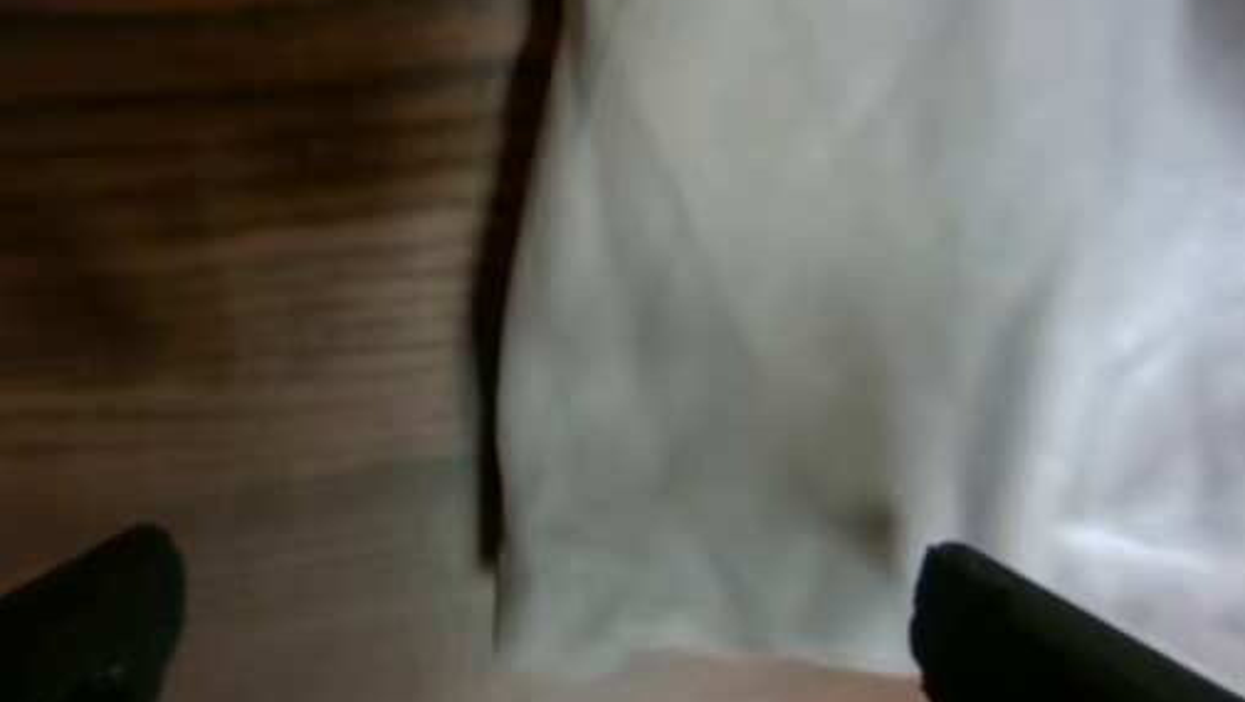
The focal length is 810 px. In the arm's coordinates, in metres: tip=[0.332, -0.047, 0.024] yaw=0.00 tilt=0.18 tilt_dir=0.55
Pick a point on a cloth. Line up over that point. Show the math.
Cloth: at (927, 283)
Going straight down, the gripper lands at: (517, 430)
Offset right in the picture: about 0.066 m
Offset up in the picture: about 0.022 m
Picture right, in the arm's axes = (cos(yaw), sin(yaw)) = (cos(0.00), sin(0.00)) = (1.000, 0.000)
Picture up, in the arm's axes = (-sin(yaw), cos(yaw)) = (0.000, 1.000)
Move = offset right * picture right + offset up * picture up = 0.066 * (1.000, 0.000) + 0.022 * (0.000, 1.000) = (0.066, 0.022) m
Target = tip + move = (0.332, -0.047) + (0.066, 0.022) = (0.398, -0.025) m
Length of the move = sqrt(0.066^2 + 0.022^2) = 0.070 m
Lined up before moving (within 0.02 m)? 0.070 >= 0.02, so no
